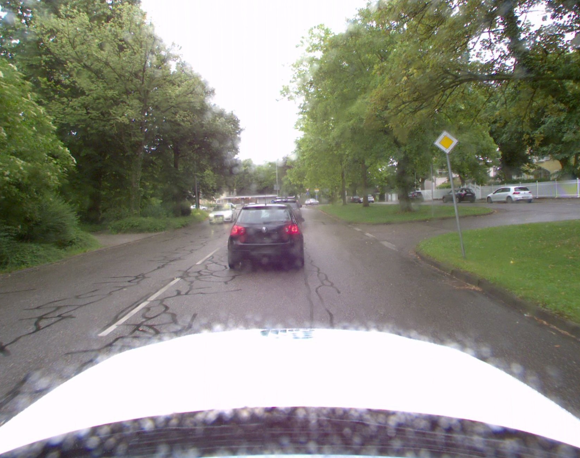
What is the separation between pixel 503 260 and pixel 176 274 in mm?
6907

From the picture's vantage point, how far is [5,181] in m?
7.69

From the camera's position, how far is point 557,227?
1092 centimetres

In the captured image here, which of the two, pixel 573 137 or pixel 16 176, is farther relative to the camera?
pixel 16 176

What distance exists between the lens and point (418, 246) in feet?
32.1

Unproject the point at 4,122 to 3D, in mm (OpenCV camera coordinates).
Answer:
(-7608, -2808, 8668)

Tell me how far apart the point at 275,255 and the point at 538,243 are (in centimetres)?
685

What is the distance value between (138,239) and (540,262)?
15.2 meters

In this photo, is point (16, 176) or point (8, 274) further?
point (8, 274)

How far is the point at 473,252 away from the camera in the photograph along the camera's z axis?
27.7ft

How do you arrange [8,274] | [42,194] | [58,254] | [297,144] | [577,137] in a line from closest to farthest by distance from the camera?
[577,137] < [8,274] < [42,194] < [58,254] < [297,144]

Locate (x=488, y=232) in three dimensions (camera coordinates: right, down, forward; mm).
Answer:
(6337, 90, 11108)

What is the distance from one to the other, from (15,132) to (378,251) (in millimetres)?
10614

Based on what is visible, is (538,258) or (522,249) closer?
(538,258)

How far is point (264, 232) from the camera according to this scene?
23.8ft

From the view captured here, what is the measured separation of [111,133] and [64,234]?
33.0 feet

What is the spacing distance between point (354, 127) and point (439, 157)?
485cm

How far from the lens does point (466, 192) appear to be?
117ft

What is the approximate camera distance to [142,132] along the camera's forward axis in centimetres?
1947

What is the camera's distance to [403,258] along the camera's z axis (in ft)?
29.1

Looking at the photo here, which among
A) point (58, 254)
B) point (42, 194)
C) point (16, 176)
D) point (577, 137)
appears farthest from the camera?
point (58, 254)

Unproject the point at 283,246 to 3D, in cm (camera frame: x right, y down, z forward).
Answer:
(-15, 36, 732)

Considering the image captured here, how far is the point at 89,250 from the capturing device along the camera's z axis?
489 inches
